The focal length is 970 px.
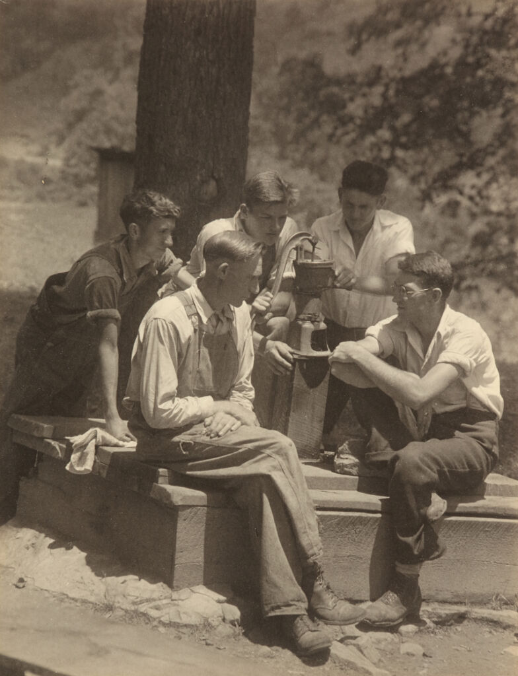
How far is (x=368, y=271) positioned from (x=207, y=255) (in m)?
1.57

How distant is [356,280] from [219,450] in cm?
171

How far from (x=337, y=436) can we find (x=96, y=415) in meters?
2.89

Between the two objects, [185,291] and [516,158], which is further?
[516,158]

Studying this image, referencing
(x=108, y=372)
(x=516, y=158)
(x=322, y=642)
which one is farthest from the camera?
(x=516, y=158)

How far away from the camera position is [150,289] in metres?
6.06

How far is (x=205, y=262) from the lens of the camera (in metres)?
4.58

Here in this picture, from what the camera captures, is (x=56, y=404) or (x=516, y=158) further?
(x=516, y=158)

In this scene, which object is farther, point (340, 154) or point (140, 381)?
point (340, 154)

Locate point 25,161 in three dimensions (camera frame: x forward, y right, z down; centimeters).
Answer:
(945, -228, -173)

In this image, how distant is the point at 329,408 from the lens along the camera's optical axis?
215 inches

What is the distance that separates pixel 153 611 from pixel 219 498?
23.2 inches

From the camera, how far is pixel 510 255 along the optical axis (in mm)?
8711

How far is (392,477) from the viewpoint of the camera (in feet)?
15.1

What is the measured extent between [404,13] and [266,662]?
6.43 meters

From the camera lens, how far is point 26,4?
31.2ft

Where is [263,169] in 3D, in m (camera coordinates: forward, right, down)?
(9.13, 0.04, -1.59)

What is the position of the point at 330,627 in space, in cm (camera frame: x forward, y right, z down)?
(449, 33, 135)

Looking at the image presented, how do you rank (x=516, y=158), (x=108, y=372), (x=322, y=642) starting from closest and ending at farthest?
(x=322, y=642) < (x=108, y=372) < (x=516, y=158)

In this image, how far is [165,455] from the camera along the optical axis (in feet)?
14.7

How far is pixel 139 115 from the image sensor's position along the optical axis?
6316 mm

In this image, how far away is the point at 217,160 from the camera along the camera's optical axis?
6.34 m

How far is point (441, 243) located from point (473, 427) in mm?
4149
